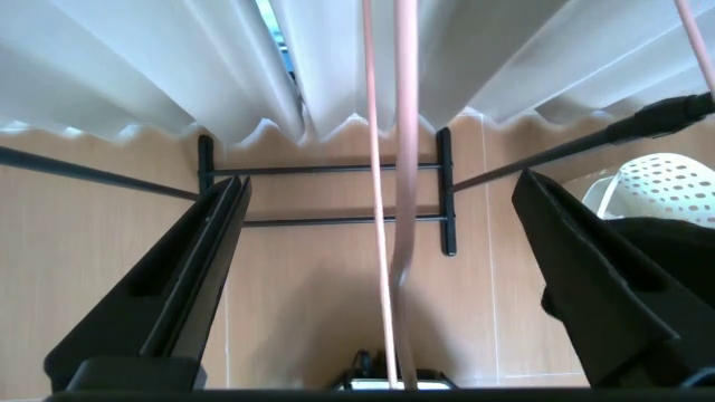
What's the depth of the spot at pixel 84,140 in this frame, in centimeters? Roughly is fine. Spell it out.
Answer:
One hundred sixteen centimetres
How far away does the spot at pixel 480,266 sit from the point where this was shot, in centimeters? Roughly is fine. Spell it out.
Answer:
One hundred sixteen centimetres
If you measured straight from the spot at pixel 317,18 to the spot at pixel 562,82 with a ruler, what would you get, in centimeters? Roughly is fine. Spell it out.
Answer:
Sixty-one centimetres
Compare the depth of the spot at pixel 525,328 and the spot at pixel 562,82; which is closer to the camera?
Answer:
The spot at pixel 562,82
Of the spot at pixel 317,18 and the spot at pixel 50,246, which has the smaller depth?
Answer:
The spot at pixel 317,18
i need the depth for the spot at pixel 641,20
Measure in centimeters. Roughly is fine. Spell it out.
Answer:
Fifty-nine centimetres
